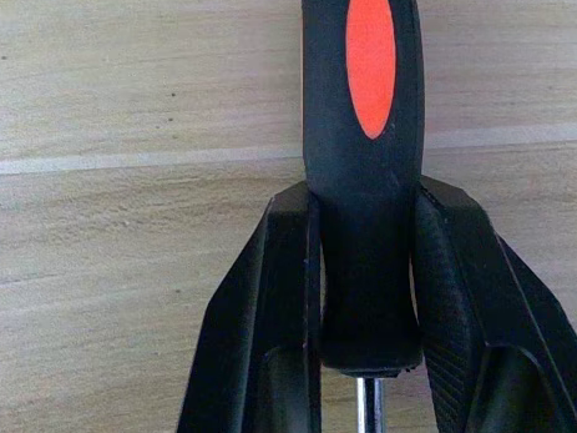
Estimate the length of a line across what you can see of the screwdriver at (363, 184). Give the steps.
Actual size ≈ 2.0 cm
Opposite edges: (308, 185), (418, 184)
Size in pixels = √((418 - 308)² + (185 - 184)²) = 110 px
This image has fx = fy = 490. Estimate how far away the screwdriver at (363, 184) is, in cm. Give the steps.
Distance = focal length × actual size / size in pixels = 490 × 2.0 / 110 = 8.9 cm
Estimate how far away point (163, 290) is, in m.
0.105
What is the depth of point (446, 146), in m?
0.112
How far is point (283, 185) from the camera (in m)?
0.108
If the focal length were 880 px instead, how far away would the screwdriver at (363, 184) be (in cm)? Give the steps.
Distance = focal length × actual size / size in pixels = 880 × 2.0 / 110 = 16.0 cm
